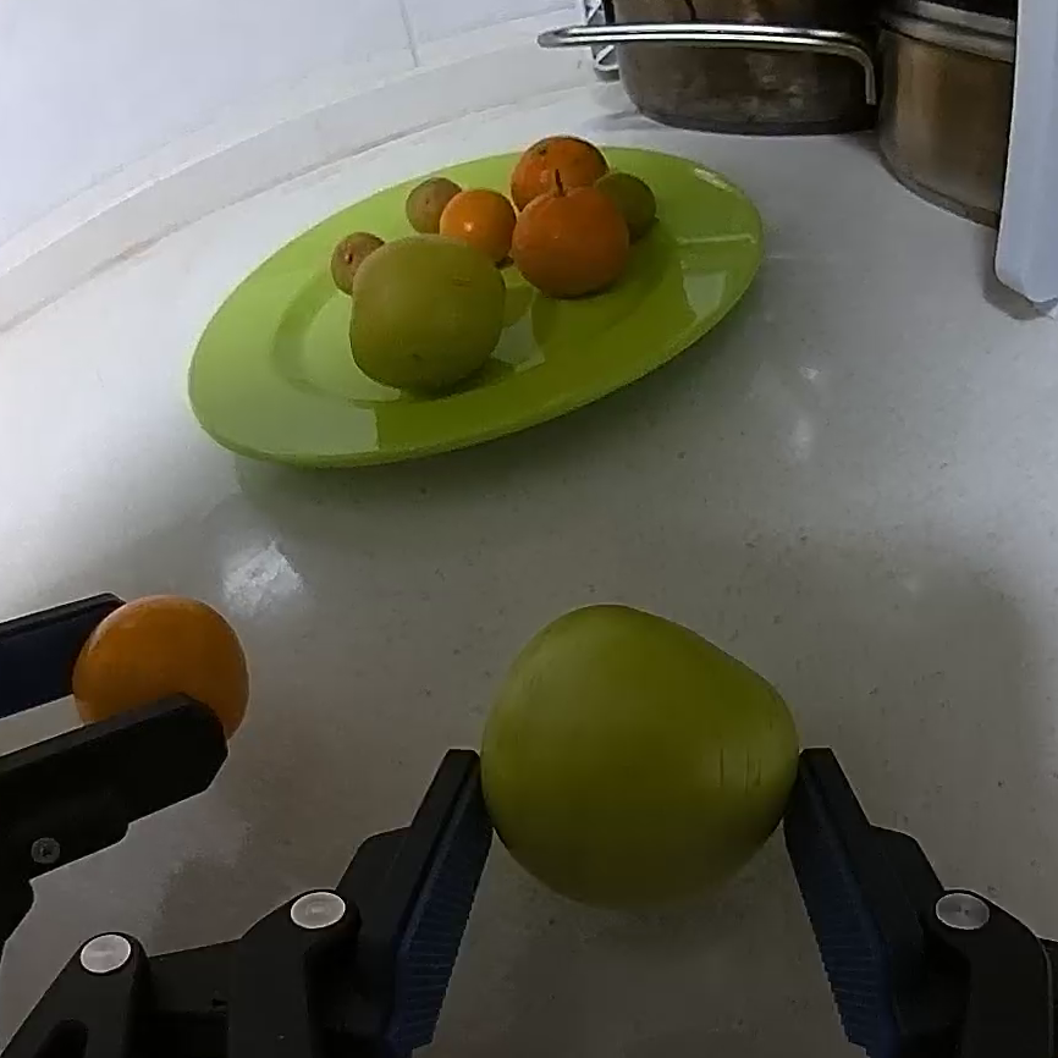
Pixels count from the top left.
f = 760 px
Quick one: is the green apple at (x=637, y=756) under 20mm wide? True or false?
false
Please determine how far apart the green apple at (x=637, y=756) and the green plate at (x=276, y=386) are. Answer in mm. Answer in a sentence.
The estimated distance from the green plate at (x=276, y=386) to the green apple at (x=637, y=756) is 204mm.
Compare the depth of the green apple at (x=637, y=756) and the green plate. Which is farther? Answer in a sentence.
For the green apple at (x=637, y=756) versus the green plate, the deeper object is the green plate.
